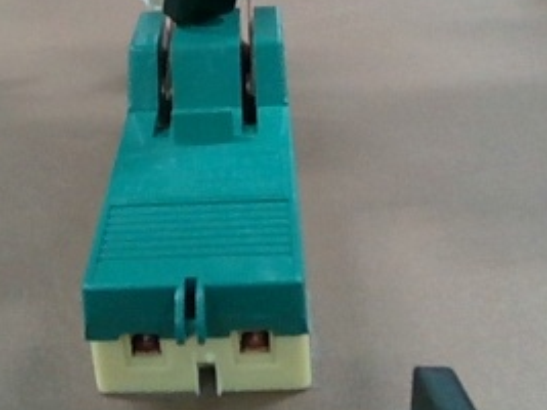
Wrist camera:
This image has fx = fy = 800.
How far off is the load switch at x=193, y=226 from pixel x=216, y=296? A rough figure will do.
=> Around 2 cm
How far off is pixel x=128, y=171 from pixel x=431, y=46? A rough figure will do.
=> Around 17 cm
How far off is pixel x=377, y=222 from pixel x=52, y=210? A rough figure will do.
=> Around 9 cm
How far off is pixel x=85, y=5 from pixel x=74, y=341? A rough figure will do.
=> Around 22 cm
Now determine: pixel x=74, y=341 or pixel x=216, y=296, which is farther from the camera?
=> Pixel x=74, y=341
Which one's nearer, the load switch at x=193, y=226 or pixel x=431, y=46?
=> The load switch at x=193, y=226
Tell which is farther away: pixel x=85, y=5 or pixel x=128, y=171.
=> Pixel x=85, y=5
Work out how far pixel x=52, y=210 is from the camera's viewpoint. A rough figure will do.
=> Around 22 cm
